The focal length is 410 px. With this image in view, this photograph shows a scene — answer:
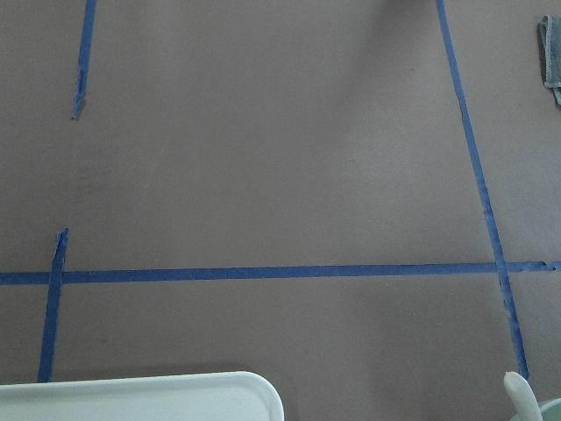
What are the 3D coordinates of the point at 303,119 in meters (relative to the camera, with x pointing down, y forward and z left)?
(-0.094, 0.412, -0.023)

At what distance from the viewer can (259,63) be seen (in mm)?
425

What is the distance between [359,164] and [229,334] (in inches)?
8.04

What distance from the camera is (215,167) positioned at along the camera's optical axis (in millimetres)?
381

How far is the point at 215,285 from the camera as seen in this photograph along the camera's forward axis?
1.138ft

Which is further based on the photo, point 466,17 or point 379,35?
point 466,17

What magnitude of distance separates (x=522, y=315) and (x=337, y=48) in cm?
32.9

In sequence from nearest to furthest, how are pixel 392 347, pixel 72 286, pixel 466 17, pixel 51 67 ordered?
pixel 72 286 < pixel 392 347 < pixel 51 67 < pixel 466 17

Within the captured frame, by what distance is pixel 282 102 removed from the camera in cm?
41.5

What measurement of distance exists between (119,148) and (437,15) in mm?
397

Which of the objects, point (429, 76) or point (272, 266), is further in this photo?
point (429, 76)

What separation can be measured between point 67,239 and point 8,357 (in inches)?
3.82

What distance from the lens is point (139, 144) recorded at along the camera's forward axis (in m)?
0.376

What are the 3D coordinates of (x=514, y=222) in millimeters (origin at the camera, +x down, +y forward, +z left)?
(10, 414, -237)

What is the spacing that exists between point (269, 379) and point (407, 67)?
1.165 feet

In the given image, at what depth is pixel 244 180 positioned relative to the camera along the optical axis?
0.382 metres

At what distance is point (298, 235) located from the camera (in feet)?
1.224

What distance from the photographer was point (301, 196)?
15.19 inches

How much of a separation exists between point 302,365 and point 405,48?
0.359 meters

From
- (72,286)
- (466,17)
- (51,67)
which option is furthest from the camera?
(466,17)

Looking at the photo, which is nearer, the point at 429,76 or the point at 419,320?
the point at 419,320

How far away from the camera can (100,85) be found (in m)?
0.388

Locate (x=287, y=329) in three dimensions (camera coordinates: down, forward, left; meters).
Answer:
(0.099, 0.346, -0.006)
